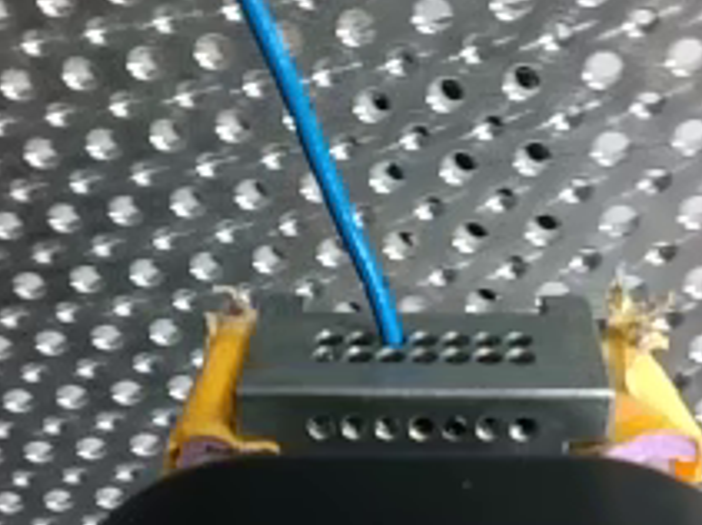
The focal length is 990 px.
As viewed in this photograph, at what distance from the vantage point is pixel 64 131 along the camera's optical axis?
0.292 meters

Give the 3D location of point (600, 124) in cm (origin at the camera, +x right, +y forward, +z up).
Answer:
(6.4, 25.1, 3.5)

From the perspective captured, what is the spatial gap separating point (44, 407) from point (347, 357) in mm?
241

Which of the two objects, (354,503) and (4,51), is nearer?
(354,503)

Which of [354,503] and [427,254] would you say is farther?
[427,254]

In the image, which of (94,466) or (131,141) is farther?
(94,466)

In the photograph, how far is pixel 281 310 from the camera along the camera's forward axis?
0.132 m

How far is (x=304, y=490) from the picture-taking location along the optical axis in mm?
83

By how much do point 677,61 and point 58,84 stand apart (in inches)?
6.60

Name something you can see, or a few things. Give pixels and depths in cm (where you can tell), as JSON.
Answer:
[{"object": "grey metal connector", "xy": [410, 400], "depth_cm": 11.4}, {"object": "blue cable", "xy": [304, 134]}]

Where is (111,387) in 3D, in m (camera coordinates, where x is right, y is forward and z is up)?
(-0.077, 0.327, -0.040)

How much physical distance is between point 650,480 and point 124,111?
23.0 centimetres

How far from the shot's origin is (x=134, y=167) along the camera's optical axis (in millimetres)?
291

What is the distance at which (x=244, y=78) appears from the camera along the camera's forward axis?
272 mm

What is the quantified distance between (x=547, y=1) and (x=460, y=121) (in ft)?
0.123

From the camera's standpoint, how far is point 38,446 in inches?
13.68

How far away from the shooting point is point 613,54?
0.243m

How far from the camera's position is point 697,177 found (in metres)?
0.250
